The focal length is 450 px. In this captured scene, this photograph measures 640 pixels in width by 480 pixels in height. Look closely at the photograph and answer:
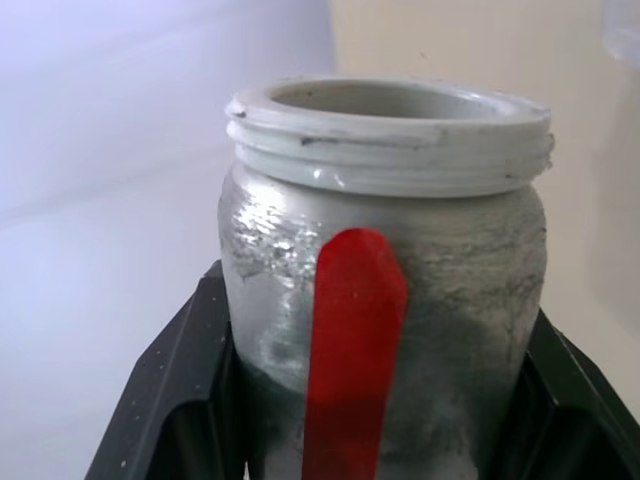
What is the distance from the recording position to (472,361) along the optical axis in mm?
58

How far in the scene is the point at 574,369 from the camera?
0.063m

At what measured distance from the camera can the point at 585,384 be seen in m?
0.061

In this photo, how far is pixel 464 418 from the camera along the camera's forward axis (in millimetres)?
61

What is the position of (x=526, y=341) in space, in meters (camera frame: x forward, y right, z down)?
(0.063, 0.029, 0.014)

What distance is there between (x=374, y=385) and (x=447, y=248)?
1.9cm

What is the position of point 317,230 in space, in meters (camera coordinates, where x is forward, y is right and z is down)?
(0.055, 0.000, -0.001)

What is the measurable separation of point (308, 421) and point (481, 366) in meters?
0.024

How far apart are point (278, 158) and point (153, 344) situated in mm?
33

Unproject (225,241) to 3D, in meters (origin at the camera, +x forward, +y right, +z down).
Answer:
(0.063, -0.013, 0.000)

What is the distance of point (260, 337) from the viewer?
2.38 inches

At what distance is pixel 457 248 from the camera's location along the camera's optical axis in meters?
0.055

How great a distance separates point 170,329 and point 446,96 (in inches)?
2.22

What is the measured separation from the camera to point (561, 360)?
0.064m

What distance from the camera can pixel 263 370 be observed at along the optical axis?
0.202 ft

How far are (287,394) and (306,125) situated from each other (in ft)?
0.115

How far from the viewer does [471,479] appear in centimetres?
6.7

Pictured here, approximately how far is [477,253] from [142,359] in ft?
0.155
